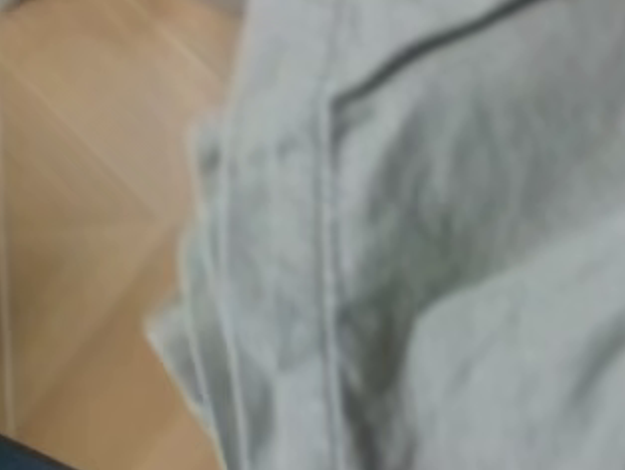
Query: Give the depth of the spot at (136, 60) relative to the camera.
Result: About 45.5 in.
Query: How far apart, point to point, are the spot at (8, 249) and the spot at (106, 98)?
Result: About 7.3 in.
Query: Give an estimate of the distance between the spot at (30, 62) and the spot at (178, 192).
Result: About 8.2 in.
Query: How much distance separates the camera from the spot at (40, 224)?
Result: About 47.4 in.
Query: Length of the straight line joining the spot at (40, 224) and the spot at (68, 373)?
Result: About 5.8 in.
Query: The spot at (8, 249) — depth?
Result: About 48.2 in.
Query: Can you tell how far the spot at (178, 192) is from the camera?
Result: About 44.6 in.
